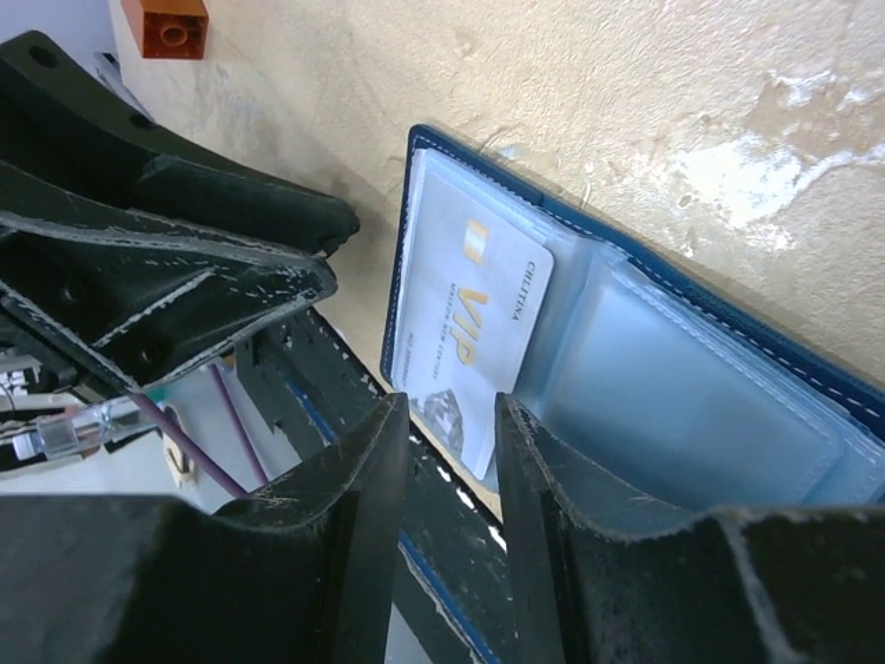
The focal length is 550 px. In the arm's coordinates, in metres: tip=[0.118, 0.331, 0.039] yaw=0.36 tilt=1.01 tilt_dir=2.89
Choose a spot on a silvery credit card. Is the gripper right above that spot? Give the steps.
Silvery credit card: at (474, 275)
Going straight down, the gripper lands at: (495, 389)
Error right in the image ~ -0.008 m
Error up in the image ~ 0.032 m
Image right, in the arm's axes = (cos(yaw), sin(yaw)) = (cos(0.36), sin(0.36)) = (0.936, 0.352)
Image up, in the arm's axes = (-sin(yaw), cos(yaw)) = (-0.352, 0.936)
Move = error right * image right + error up * image up = -0.008 * (0.936, 0.352) + 0.032 * (-0.352, 0.936) = (-0.019, 0.027) m
Goal = tip + move = (0.118, 0.331) + (-0.019, 0.027) = (0.099, 0.358) m
Length of the move = sqrt((-0.019)**2 + 0.027**2) = 0.033 m
Lined up (within 0.02 m)? 0.033 >= 0.02, so no
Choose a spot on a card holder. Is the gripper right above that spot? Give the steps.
Card holder: at (681, 394)
Going straight down, the gripper lands at: (495, 389)
Error right in the image ~ 0.057 m
Error up in the image ~ 0.020 m
Image right, in the arm's axes = (cos(yaw), sin(yaw)) = (cos(0.36), sin(0.36)) = (0.936, 0.352)
Image up, in the arm's axes = (-sin(yaw), cos(yaw)) = (-0.352, 0.936)
Move = error right * image right + error up * image up = 0.057 * (0.936, 0.352) + 0.020 * (-0.352, 0.936) = (0.046, 0.039) m
Goal = tip + move = (0.118, 0.331) + (0.046, 0.039) = (0.164, 0.370) m
Length of the move = sqrt(0.046**2 + 0.039**2) = 0.060 m
Lined up (within 0.02 m)? 0.060 >= 0.02, so no
